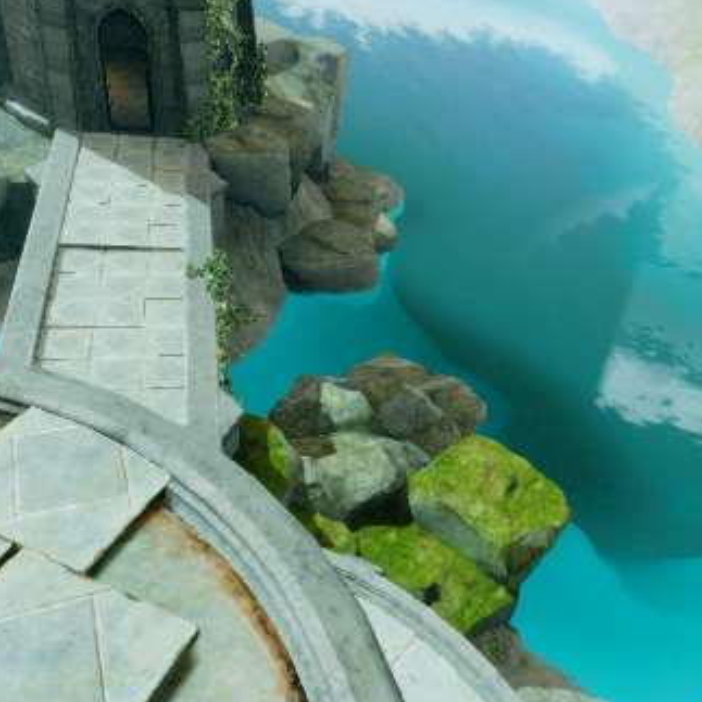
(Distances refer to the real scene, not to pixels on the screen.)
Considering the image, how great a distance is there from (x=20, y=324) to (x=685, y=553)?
23.2m

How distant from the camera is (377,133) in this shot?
5643 cm

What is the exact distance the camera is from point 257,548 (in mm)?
3560

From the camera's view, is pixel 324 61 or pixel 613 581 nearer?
pixel 613 581

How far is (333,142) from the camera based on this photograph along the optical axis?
108ft

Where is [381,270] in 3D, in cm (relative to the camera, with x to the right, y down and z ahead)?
(149, -336, 2985)

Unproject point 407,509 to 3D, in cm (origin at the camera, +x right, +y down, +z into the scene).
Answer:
(145, 387, 1676)

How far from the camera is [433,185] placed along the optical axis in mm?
44811

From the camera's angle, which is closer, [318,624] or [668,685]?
[318,624]

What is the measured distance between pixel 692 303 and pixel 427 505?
2682 centimetres

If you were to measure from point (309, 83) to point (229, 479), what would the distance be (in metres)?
29.1

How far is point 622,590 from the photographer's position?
20.5 meters

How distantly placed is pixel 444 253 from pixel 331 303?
44.6 ft

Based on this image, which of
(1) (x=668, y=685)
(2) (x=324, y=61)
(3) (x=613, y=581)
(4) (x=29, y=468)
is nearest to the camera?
(4) (x=29, y=468)

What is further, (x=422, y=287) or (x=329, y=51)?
(x=422, y=287)

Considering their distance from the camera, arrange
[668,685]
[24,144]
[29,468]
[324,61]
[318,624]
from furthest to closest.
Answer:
[324,61] → [24,144] → [668,685] → [29,468] → [318,624]

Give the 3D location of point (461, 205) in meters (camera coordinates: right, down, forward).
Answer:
(7.42, -9.39, 44.87)

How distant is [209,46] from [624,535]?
2248 cm

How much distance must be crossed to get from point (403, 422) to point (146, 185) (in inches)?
388

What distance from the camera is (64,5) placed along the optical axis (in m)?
20.8

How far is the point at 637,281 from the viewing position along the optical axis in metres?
37.6

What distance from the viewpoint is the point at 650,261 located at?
125 feet

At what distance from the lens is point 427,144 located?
55.4 meters
